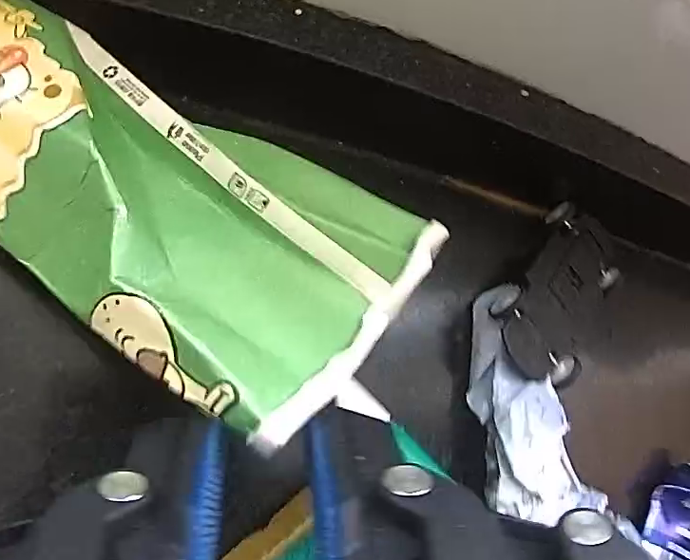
Operator: How far into the scene is the crushed green cartoon paper cup @ (150, 221), counting from the camera (mm)? Answer in JSON.
Robot: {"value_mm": 103}
Operator: Please estimate how far the crushed green cartoon paper cup @ (150, 221) lies from pixel (554, 557). Answer in mm. Answer in JSON.
Robot: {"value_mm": 90}
Operator: what depth is pixel (554, 557) at
Answer in mm. Answer in JSON.
Robot: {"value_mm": 76}
Operator: Give me the direct distance from pixel (55, 554) to pixel (176, 465). Answer in mm. Answer in JSON.
Robot: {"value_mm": 28}
Operator: Tell me how far into the scene pixel (68, 424) sits, measured from the camera. Answer in mm. Answer in JSON.
Robot: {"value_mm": 135}
